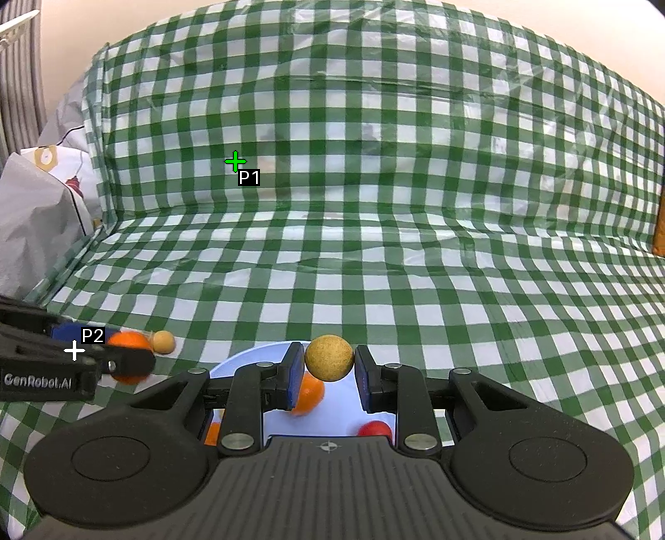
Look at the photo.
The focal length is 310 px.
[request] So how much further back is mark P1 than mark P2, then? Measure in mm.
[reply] Mark P1 is farther from the camera than mark P2 by 412 millimetres.
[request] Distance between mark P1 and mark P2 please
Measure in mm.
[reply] The distance from mark P1 to mark P2 is 484 millimetres.
